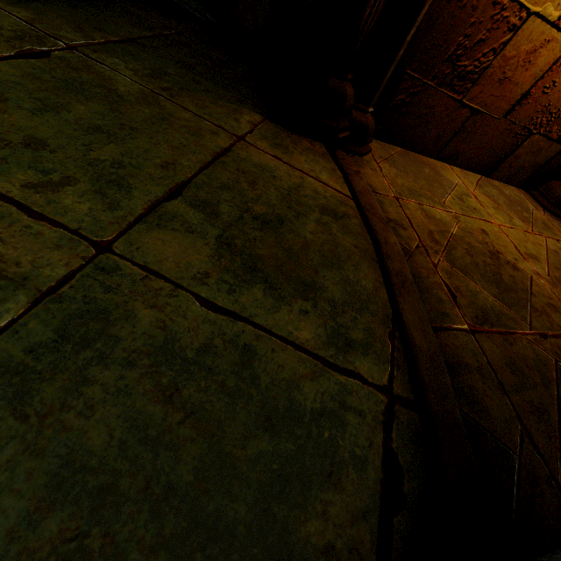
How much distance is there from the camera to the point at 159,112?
1569 millimetres

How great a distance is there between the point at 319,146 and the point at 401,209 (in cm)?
75

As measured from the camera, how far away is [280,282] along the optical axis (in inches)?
44.8

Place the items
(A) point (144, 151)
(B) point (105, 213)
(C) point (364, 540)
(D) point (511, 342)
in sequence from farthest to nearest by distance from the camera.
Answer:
(D) point (511, 342)
(A) point (144, 151)
(B) point (105, 213)
(C) point (364, 540)

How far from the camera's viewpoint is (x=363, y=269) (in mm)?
1370

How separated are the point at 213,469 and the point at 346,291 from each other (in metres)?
0.83

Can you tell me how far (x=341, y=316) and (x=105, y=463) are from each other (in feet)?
2.83

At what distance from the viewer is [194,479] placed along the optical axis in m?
0.68

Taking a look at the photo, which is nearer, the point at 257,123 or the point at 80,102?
the point at 80,102

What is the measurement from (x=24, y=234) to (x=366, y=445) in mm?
1262

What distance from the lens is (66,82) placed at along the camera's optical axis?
1437 mm

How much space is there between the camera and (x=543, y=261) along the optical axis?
92.9 inches

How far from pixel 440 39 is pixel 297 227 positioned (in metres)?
2.07

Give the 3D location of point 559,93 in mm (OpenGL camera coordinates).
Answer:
(2556, 1714, -2568)

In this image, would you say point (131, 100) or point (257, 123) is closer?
point (131, 100)

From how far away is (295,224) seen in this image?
140 cm

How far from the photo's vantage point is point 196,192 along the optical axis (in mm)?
1285

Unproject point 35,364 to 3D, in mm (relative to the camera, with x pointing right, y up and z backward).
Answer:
(-613, -209, -702)

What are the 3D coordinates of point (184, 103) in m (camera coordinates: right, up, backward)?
(-0.59, 1.09, -1.73)

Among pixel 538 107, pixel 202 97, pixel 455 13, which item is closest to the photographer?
pixel 202 97

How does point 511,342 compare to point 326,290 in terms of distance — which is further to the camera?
point 511,342

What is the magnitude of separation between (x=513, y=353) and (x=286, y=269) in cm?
132

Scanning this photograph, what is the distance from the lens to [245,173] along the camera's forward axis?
1.51 m
